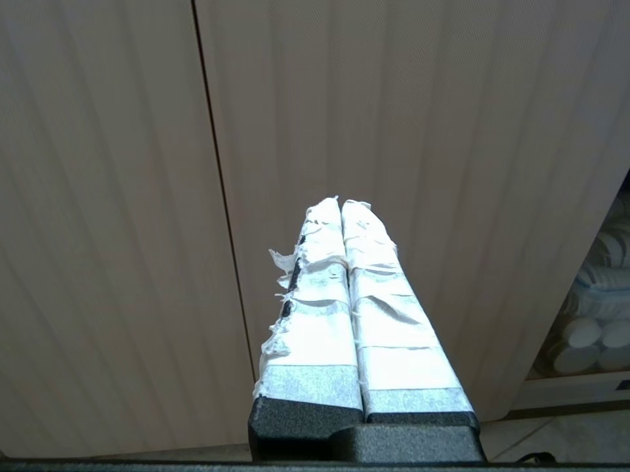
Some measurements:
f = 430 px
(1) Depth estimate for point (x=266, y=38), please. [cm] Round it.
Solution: 33 centimeters
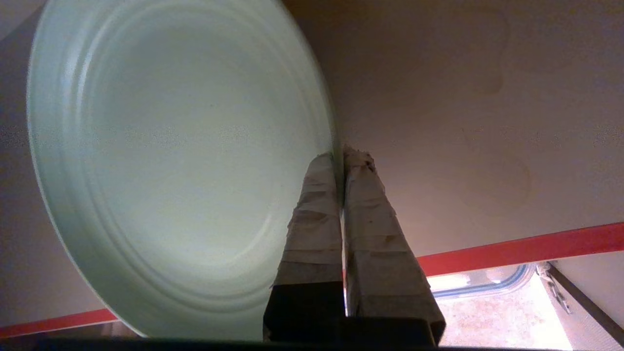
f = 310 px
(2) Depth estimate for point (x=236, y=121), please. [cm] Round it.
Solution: 17 centimeters
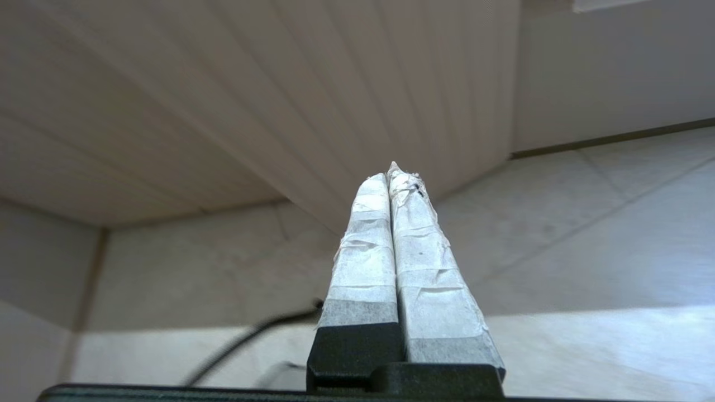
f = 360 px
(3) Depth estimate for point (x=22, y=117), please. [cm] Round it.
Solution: 62 centimeters
